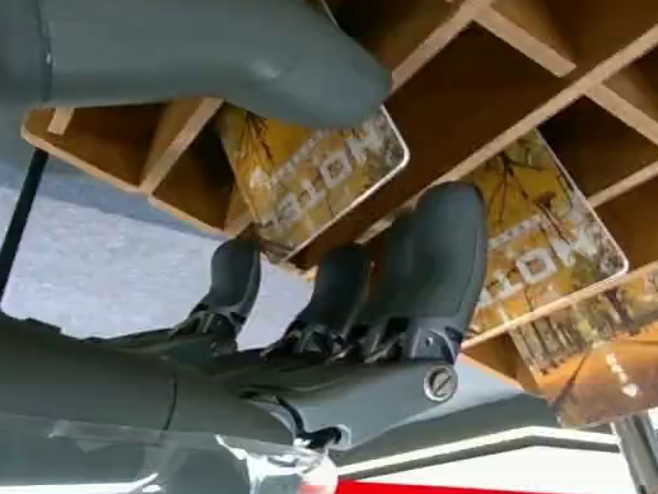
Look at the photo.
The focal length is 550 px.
From where the picture was taken, the yellow card @ (321, 176) is about 14 cm away.
The distance from the camera to the spot at pixel (525, 307) comes out to 14 cm.
Seen from the camera, the spot at pixel (92, 120) lies at a depth of 16 cm.
The camera depth at the spot at pixel (215, 177) is 17 cm.
Ranking the spot at pixel (321, 204) and the spot at pixel (645, 308) by depth, the farther comes out as the spot at pixel (645, 308).
The photo places the spot at pixel (630, 289) at a depth of 16 cm.
